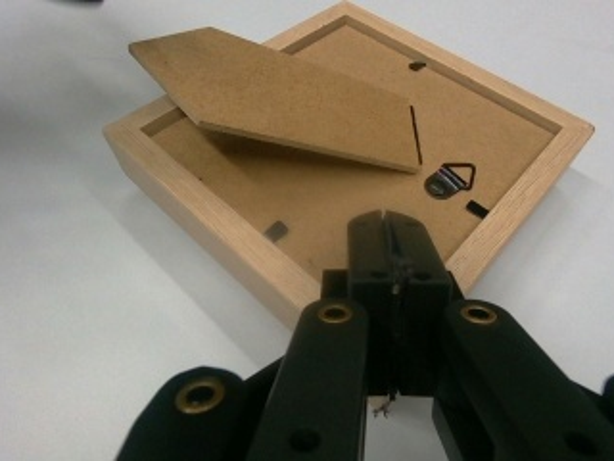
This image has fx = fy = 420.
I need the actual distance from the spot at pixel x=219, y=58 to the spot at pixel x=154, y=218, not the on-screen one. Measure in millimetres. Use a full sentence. Measured point to point, the spot at pixel x=219, y=58 and the spot at pixel x=154, y=218 are 62 mm apart.
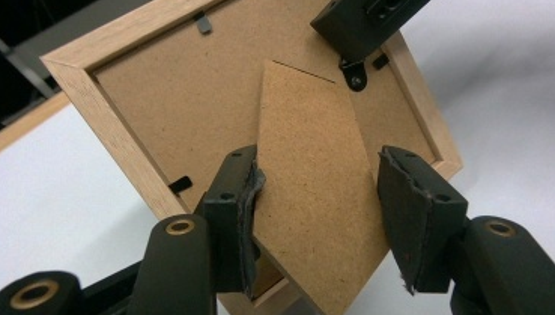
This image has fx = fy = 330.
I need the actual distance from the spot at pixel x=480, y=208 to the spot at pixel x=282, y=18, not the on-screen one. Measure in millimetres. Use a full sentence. Measured point to point, the spot at pixel x=480, y=208 and the spot at pixel x=282, y=18 are 122 mm apart.
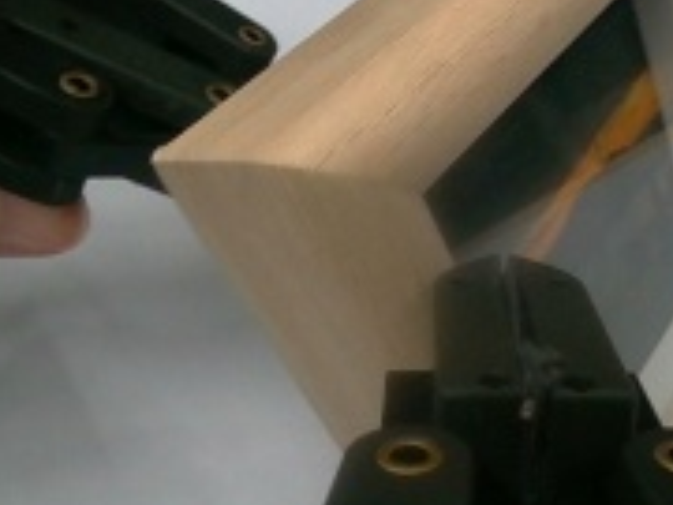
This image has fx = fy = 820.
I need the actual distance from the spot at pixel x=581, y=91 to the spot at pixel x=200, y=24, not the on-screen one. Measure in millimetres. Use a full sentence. Measured point to point, the spot at pixel x=581, y=91 and the spot at pixel x=200, y=24 are 70 mm apart.
